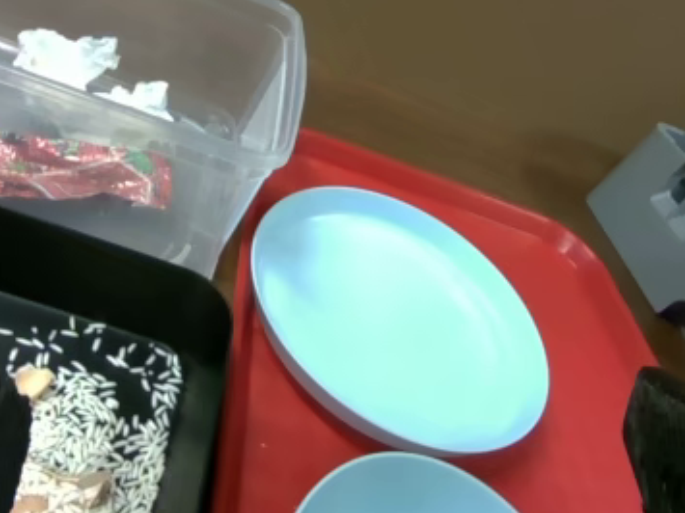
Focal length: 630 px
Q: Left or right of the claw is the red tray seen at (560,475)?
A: right
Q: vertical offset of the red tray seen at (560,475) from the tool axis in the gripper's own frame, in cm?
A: 21.2 centimeters down
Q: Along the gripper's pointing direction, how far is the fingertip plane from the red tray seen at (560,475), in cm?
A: ~15.5 centimeters
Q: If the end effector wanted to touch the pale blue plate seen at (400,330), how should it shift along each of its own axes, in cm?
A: 4.3 centimeters right, then 16.4 centimeters down, then 21.5 centimeters forward
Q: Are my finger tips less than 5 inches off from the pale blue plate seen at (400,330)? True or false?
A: false
